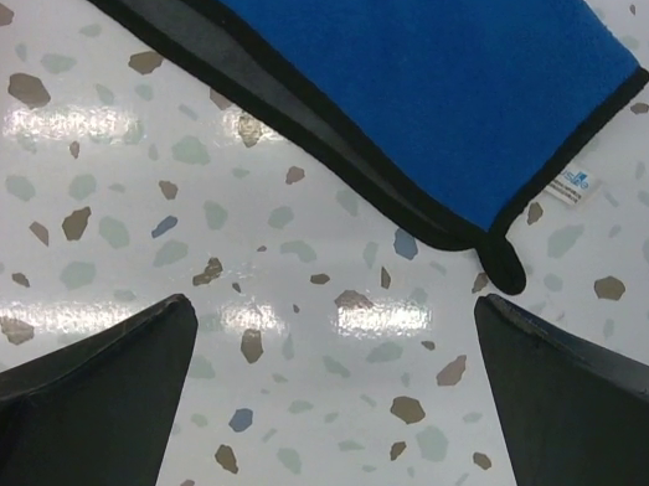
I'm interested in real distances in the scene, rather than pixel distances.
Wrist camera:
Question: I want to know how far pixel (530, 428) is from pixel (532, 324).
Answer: Around 2.4 centimetres.

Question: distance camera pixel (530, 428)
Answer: Approximately 10.7 centimetres.

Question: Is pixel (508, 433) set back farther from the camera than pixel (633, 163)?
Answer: No.

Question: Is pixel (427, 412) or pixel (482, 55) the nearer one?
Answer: Pixel (482, 55) is the nearer one.

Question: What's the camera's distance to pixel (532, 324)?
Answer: The camera is 11.4 centimetres from pixel (532, 324).

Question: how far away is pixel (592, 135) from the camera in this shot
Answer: The depth is 22.6 centimetres.

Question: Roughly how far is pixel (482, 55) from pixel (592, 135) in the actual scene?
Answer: 6.7 centimetres

